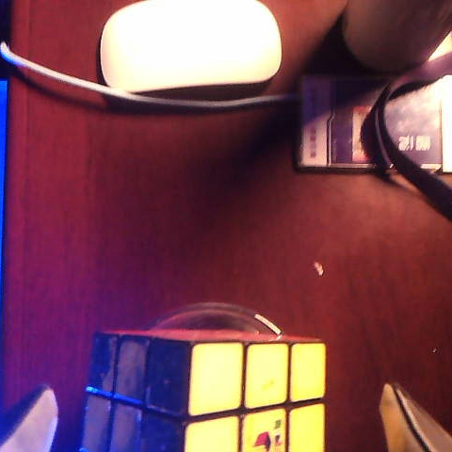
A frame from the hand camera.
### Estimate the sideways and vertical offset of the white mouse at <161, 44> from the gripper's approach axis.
2.2 inches left, 1.5 inches up

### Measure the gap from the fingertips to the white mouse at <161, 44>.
9.2 inches

